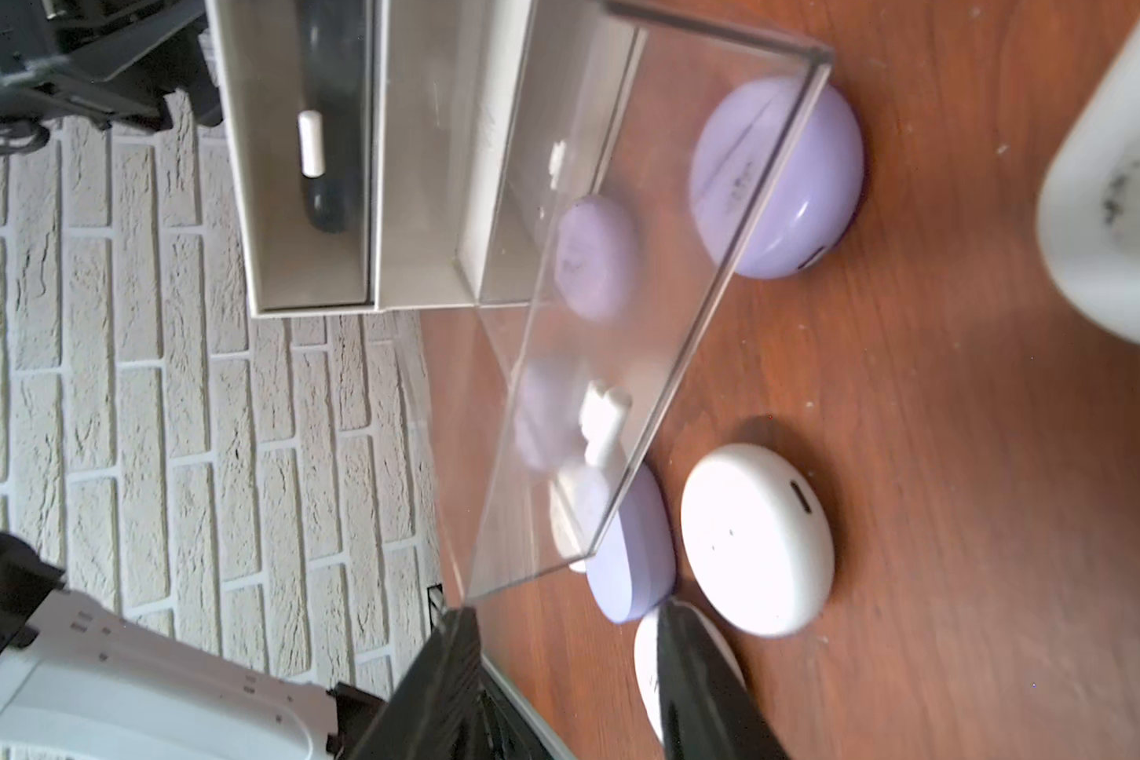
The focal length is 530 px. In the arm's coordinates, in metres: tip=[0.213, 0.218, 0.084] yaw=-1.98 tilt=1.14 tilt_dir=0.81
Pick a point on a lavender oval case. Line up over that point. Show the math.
Lavender oval case: at (630, 569)
Going straight down, the gripper lands at: (841, 549)
Offset right in the image ≈ -0.070 m
Offset up in the image ≈ -0.039 m
Image right, in the arm's axes = (cos(yaw), sin(yaw)) = (cos(-1.98), sin(-1.98)) = (-0.398, -0.917)
Image up, in the arm's axes = (-sin(yaw), cos(yaw)) = (0.917, -0.398)
Move = offset right * image right + offset up * image up = -0.070 * (-0.398, -0.917) + (-0.039) * (0.917, -0.398) = (-0.008, 0.080) m
New position = tip + move = (0.213, 0.218) + (-0.008, 0.080) = (0.205, 0.298) m
Length of the move = sqrt((-0.008)^2 + 0.080^2) = 0.080 m
Already lined up (within 0.02 m)? 0.080 >= 0.02, so no
